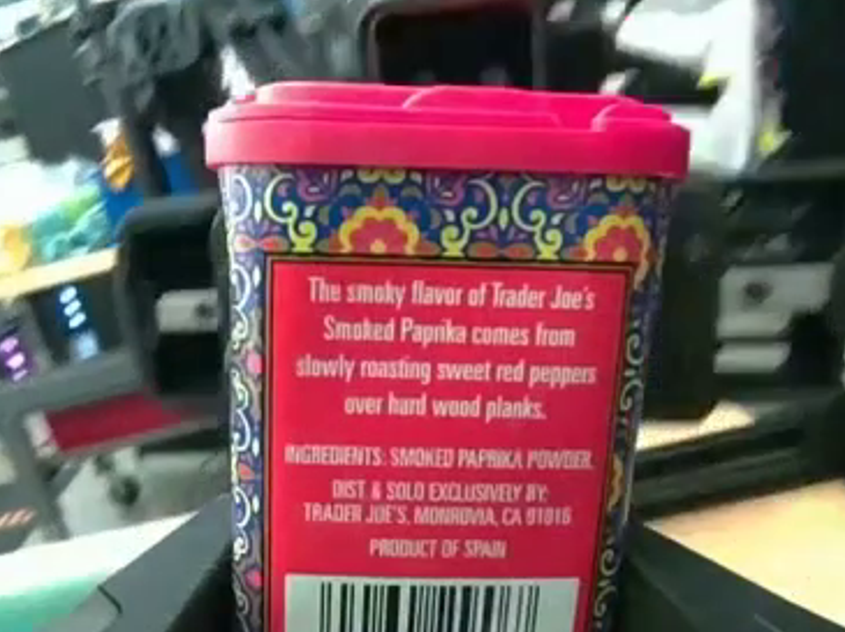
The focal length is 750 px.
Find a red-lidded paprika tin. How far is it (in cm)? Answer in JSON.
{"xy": [445, 436], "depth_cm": 7.0}
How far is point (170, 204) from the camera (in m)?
0.211
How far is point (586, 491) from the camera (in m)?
0.072
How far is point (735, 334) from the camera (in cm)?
18.6
